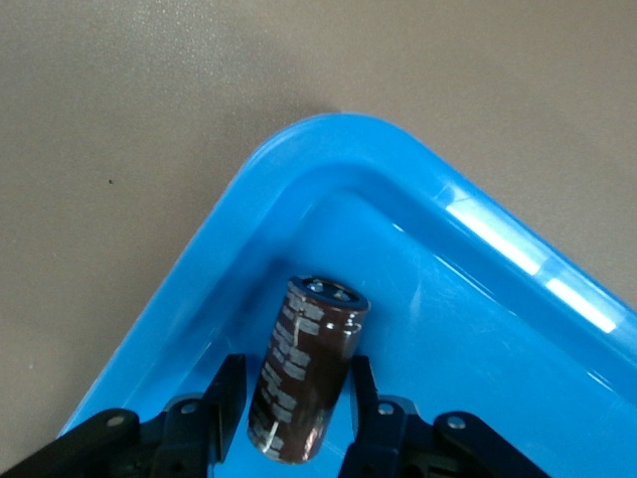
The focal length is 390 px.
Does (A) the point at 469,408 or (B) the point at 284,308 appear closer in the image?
(B) the point at 284,308

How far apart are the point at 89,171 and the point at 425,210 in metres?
0.127

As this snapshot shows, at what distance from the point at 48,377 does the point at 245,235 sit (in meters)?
0.122

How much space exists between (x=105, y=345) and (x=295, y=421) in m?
0.089

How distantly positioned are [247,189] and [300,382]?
0.218 feet

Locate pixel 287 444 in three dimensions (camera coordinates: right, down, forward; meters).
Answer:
(-0.011, 0.071, 0.134)

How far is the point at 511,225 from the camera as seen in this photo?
11.6cm

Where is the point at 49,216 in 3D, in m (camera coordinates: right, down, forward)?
(-0.107, -0.009, 0.155)

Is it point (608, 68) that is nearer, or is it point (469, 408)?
point (608, 68)

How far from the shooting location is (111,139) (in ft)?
0.488

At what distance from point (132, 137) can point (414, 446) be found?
14.3 cm

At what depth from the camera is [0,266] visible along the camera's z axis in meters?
0.160

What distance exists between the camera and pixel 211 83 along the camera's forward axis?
0.143m

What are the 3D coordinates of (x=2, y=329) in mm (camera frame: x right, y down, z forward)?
(-134, 38, 165)

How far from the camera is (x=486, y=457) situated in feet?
0.305

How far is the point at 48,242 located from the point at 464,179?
0.522 ft

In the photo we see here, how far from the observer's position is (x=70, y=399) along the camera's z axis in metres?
0.169

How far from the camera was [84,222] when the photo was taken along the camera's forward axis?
15.5 cm

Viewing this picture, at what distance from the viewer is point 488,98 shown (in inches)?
5.48

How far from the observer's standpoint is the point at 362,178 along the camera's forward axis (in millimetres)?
126
